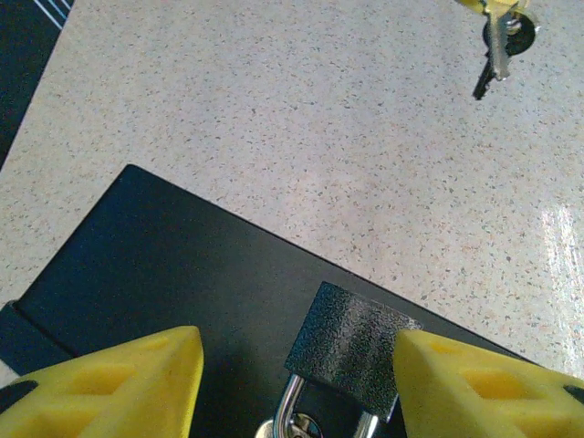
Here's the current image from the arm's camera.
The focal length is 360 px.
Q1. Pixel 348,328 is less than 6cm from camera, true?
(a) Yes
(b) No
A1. b

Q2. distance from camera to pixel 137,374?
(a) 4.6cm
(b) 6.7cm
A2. b

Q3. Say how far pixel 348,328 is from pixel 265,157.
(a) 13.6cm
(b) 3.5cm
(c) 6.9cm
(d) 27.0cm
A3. d

